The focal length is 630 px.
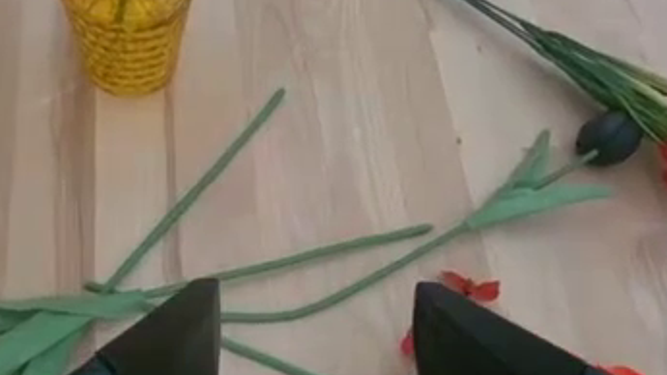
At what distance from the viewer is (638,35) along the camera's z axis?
52.1 centimetres

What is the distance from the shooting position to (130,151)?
36.2 centimetres

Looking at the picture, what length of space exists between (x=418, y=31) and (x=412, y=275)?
186mm

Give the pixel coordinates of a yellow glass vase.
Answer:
(124, 0)

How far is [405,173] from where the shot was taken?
0.408 m

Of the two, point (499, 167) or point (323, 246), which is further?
point (499, 167)

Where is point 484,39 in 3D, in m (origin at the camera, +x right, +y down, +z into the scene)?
(0.109, -0.109, 0.476)

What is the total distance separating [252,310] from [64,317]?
0.100 meters

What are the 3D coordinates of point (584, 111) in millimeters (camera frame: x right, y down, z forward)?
(178, -55, 471)

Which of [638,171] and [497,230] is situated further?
[638,171]

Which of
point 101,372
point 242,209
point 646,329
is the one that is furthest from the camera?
point 646,329

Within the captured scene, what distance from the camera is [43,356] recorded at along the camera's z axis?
289 mm

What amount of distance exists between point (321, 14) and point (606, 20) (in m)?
0.234

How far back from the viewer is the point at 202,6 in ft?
1.384

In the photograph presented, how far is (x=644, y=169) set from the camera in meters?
0.462

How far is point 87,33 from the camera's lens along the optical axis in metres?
0.322

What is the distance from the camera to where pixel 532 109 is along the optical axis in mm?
459

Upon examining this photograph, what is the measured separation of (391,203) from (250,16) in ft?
0.531
